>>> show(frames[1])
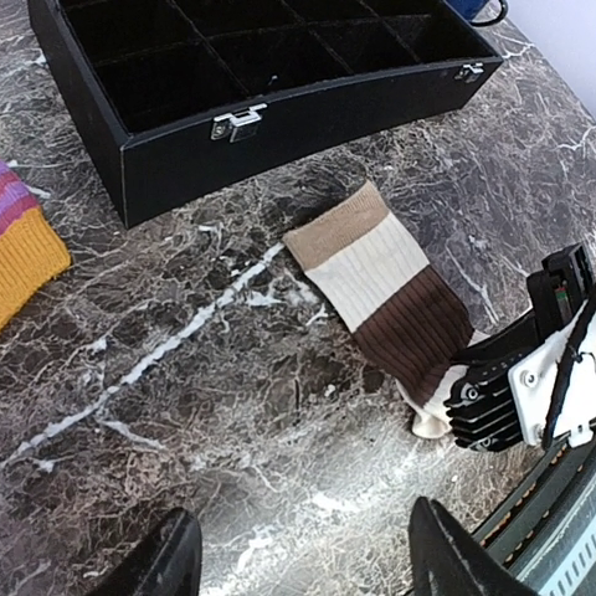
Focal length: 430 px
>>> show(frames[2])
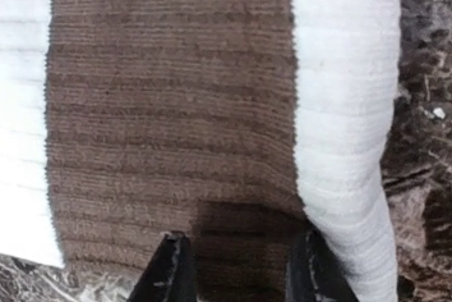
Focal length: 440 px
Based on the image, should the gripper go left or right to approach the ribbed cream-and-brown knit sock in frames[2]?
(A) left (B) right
A

